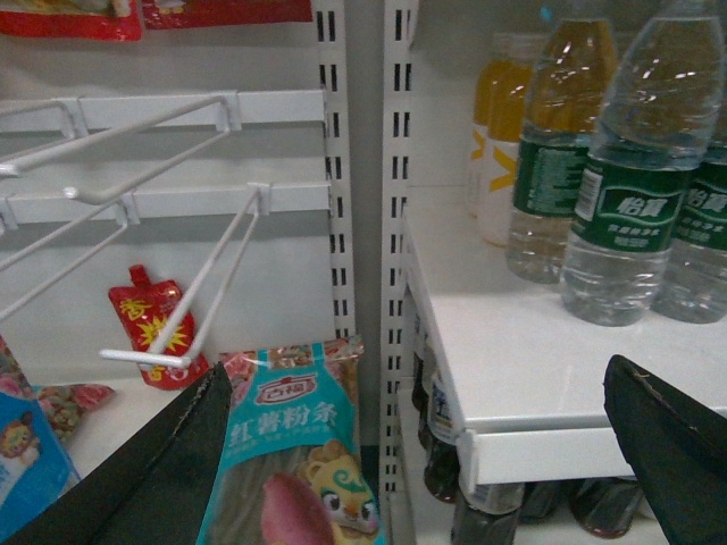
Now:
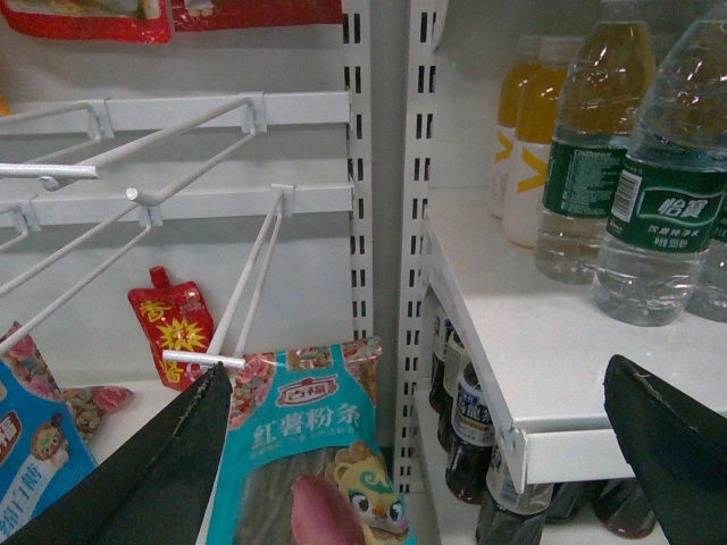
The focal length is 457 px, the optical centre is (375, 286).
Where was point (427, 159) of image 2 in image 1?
[405, 157]
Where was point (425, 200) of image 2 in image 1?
[404, 198]
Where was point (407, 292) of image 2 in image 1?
[388, 291]
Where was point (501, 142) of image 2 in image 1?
[476, 140]
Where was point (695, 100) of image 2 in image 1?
[652, 98]
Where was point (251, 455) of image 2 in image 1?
[227, 454]
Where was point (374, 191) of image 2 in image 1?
[353, 189]
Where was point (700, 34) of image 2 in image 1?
[657, 32]
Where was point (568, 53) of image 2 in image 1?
[535, 51]
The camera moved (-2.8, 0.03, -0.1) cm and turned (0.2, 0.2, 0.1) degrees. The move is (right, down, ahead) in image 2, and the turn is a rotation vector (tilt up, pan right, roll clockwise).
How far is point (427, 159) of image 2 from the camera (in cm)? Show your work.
Match in image 1: (405, 157)
Lens distortion: small
Corrected for the turn = (405, 157) rotated by (-0.2, -0.2, -0.1) degrees = (403, 159)
Shift in x = 403 − 427 = -24 px
Pixels from centre = 403 − 375 = 28 px
Depth = (focal length × move right − pixels from centre × move ahead) ÷ shift = (457 × (-2.8) − 28 × (-0.1)) ÷ (-24) = (-1279.6 − (-2.8)) ÷ (-24) = -1276.8 ÷ (-24) = 53.2 cm
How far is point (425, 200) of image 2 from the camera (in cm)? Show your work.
Match in image 1: (404, 198)
Lens distortion: small
Corrected for the turn = (404, 198) rotated by (-0.2, -0.2, -0.1) degrees = (402, 200)
Shift in x = 402 − 425 = -23 px
Pixels from centre = 402 − 375 = 27 px
Depth = (focal length × move right − pixels from centre × move ahead) ÷ shift = (457 × (-2.8) − 27 × (-0.1)) ÷ (-23) = (-1279.6 − (-2.7)) ÷ (-23) = -1276.9 ÷ (-23) = 55.5 cm
